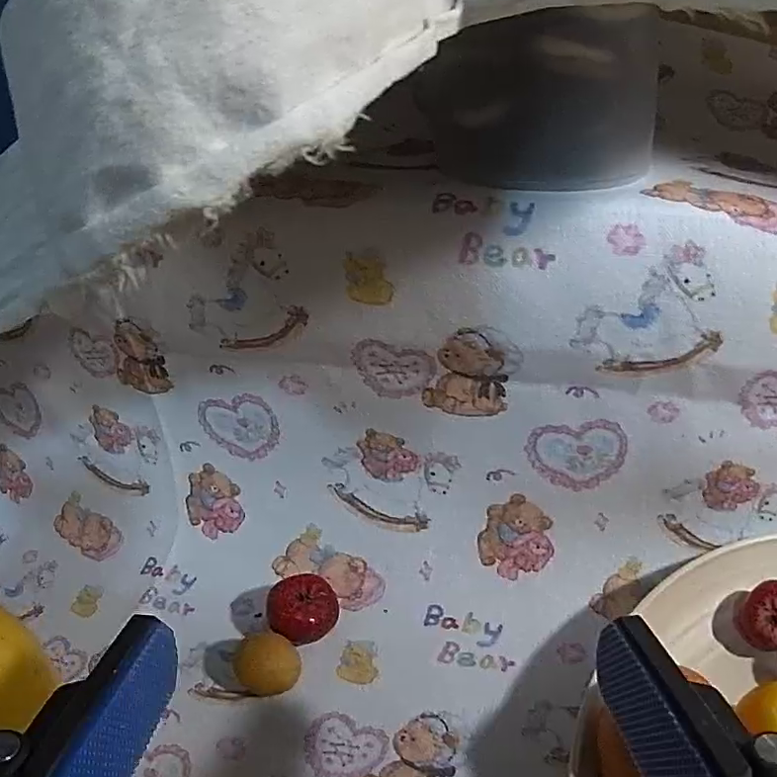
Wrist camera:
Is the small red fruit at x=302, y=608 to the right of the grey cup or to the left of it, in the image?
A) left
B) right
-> A) left
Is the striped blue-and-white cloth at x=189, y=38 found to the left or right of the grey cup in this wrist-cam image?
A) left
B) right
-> A) left
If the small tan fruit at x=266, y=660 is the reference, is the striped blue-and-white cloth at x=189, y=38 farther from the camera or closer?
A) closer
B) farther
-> A) closer
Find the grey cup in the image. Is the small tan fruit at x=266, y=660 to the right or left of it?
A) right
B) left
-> B) left
